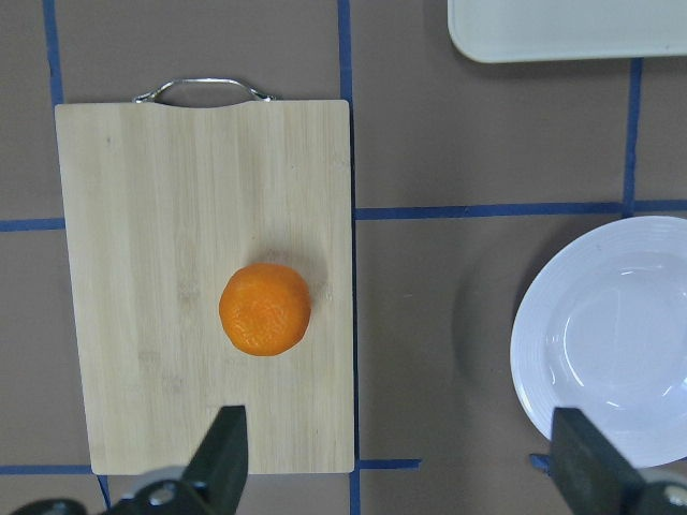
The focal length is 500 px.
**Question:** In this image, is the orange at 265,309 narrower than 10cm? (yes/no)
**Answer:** Yes

